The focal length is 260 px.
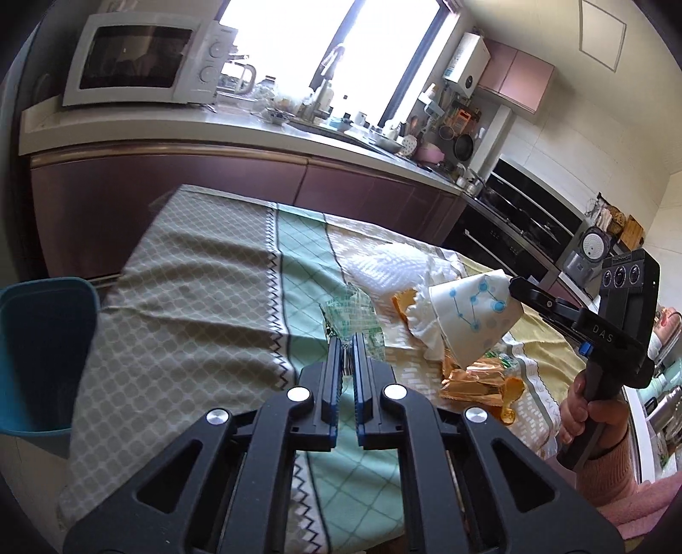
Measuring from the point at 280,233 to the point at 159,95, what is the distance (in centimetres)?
53.4

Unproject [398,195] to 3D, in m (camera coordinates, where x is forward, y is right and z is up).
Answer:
(1.140, 0.250, 0.364)

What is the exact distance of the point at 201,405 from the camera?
0.468 ft

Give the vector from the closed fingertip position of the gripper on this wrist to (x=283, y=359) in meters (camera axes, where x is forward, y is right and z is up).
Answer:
(0.070, -0.048, -0.033)

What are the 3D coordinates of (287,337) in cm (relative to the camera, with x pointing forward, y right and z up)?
(21.6, -4.8, -5.3)

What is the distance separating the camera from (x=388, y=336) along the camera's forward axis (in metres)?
0.279

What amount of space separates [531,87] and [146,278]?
8.242 feet

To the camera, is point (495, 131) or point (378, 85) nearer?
point (378, 85)

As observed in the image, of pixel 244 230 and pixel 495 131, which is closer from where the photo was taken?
pixel 244 230

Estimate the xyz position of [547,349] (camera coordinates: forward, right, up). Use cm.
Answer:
(44.0, 45.8, -16.6)

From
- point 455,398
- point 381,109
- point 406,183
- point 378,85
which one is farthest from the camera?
point 381,109

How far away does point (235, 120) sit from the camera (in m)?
0.521

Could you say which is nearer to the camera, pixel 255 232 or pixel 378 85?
pixel 255 232

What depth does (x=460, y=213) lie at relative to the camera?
168.6 centimetres

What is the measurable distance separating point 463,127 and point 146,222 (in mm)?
2353

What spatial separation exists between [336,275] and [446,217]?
165.2 cm

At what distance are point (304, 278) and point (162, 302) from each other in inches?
6.29

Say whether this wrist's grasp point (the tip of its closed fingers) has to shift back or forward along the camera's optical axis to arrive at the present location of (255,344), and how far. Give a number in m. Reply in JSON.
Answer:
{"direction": "forward", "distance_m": 0.073}

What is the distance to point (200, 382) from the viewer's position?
15.5 cm

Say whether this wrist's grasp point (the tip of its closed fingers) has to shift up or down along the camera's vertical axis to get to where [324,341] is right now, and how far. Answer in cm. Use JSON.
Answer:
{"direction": "down", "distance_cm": 2.5}

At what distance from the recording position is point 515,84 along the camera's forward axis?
4.435ft

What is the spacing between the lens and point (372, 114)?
5.269 feet

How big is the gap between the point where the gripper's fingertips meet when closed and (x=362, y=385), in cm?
4.7

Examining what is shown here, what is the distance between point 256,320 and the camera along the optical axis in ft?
0.733

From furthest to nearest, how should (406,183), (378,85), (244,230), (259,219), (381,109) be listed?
(381,109) > (378,85) > (406,183) > (259,219) > (244,230)

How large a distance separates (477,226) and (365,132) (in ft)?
3.252

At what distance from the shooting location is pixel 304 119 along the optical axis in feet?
3.555
